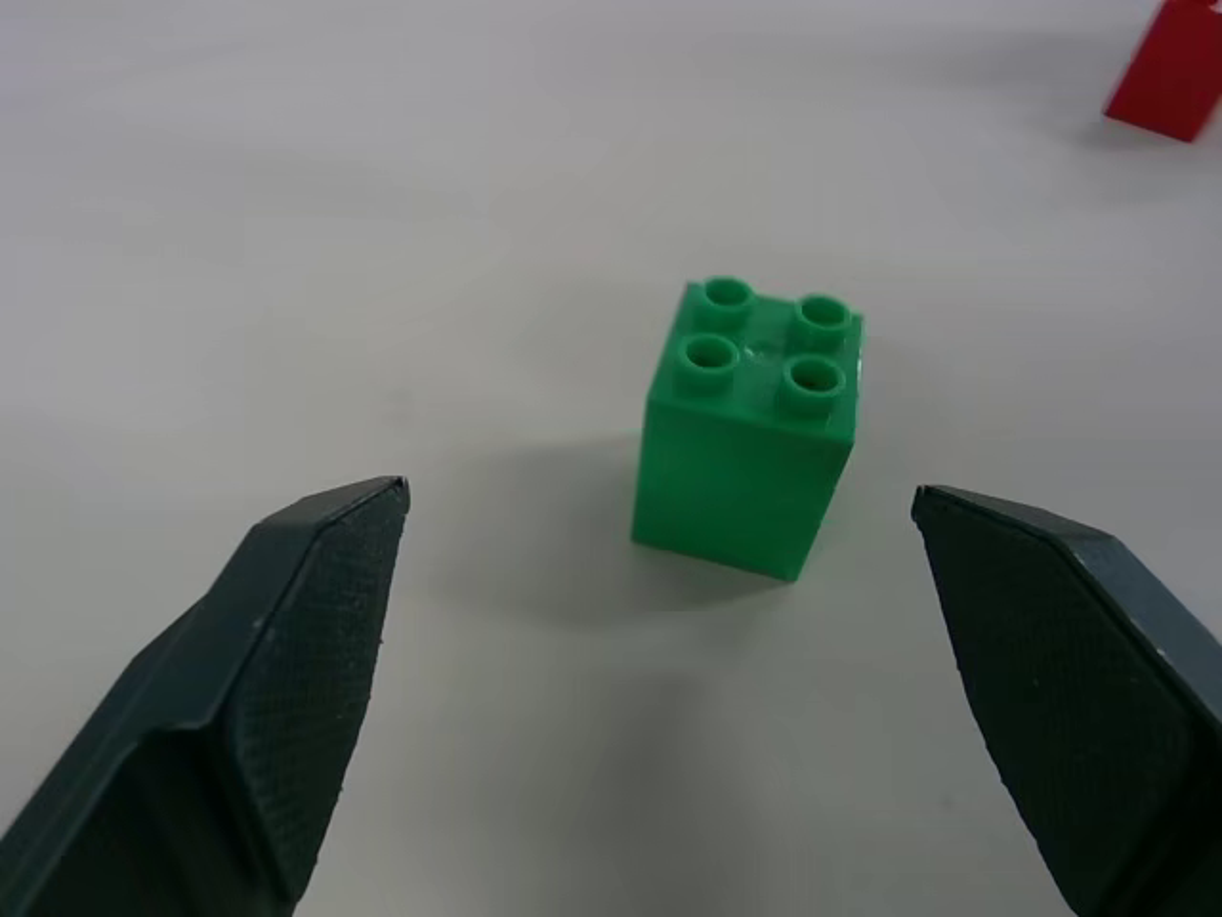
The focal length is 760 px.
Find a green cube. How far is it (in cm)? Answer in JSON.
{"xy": [749, 432], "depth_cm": 11.2}
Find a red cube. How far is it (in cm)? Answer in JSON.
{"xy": [1167, 85], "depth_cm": 24.1}
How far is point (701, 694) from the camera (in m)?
0.12
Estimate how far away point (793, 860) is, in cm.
9.3
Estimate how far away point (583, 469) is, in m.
0.15
